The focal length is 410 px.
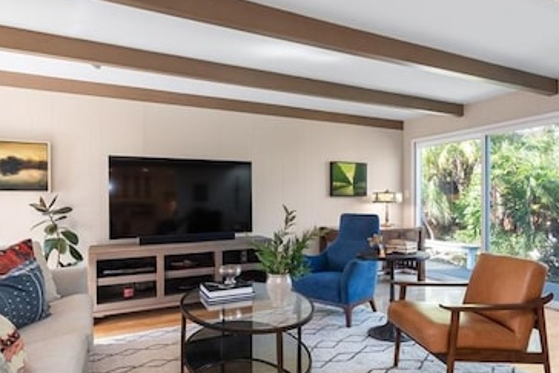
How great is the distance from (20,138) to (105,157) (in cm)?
74

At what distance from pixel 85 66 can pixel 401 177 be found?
4.45 m

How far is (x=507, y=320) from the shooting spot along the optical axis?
2.28 meters

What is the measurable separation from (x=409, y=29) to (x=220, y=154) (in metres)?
2.79

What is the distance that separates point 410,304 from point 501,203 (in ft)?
9.36

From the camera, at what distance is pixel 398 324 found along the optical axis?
2.55 metres

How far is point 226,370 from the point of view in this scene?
8.30ft

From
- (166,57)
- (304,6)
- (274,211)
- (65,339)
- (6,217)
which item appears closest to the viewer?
(65,339)

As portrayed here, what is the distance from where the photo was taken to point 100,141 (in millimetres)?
4608

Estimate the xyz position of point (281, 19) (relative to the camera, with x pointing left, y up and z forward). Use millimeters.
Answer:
(-33, 1090, 2740)

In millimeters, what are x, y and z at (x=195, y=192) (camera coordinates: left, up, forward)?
(891, -75, 4675)

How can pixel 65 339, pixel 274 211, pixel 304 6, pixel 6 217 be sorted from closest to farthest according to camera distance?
pixel 65 339 < pixel 304 6 < pixel 6 217 < pixel 274 211

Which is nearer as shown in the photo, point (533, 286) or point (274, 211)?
point (533, 286)

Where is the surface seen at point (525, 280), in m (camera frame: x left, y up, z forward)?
(-1.45, -0.55, 2.26)

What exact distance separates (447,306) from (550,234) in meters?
2.88

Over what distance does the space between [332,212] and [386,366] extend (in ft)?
10.5

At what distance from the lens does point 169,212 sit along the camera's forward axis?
4542 mm

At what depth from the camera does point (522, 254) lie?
175 inches

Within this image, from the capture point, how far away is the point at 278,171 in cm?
544

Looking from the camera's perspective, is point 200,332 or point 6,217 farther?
point 6,217

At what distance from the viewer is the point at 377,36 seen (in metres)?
3.11

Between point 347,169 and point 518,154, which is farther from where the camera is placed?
point 347,169

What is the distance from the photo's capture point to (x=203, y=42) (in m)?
3.32
